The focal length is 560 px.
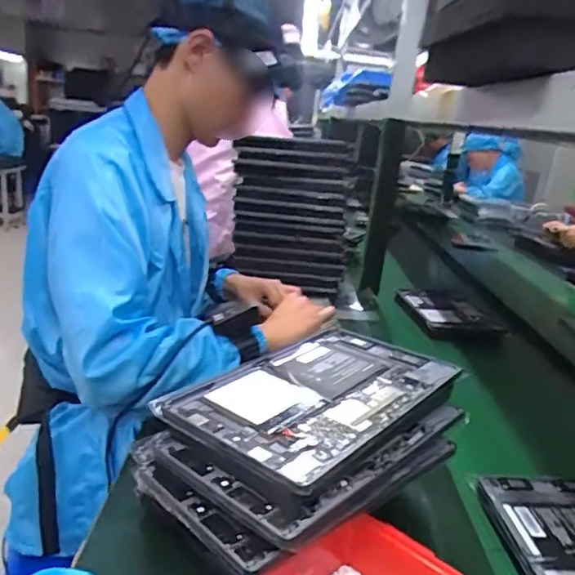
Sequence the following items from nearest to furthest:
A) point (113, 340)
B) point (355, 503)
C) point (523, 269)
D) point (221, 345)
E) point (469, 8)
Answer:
point (355, 503) < point (469, 8) < point (113, 340) < point (221, 345) < point (523, 269)

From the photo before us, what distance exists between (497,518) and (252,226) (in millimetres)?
831

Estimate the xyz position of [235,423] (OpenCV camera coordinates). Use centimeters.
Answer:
(-4.3, 11.4, 47.2)

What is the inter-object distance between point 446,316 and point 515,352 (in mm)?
185

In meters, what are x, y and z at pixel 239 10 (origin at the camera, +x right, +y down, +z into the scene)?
(-0.067, -0.392, 0.796)

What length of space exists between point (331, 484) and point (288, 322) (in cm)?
43.4

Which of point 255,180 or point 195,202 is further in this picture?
point 255,180

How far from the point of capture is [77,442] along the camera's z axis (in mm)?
830

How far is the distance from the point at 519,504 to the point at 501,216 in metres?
2.336

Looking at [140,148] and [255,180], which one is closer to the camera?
[140,148]

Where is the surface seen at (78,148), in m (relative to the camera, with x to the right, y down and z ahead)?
(-0.275, -0.184, 0.743)

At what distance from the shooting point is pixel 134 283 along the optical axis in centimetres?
69.5

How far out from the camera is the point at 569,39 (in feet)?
1.998

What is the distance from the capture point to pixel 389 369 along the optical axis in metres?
0.580

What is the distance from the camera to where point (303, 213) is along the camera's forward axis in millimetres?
1271

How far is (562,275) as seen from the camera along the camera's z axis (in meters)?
1.733

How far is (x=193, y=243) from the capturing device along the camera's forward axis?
3.350 ft

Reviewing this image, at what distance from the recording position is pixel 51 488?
851 mm

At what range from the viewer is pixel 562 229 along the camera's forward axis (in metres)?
2.003

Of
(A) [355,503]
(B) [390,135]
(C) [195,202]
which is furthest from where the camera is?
(B) [390,135]

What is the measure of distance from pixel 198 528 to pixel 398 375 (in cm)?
24.6

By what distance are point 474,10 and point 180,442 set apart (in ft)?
1.682

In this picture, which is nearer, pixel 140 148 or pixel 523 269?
pixel 140 148
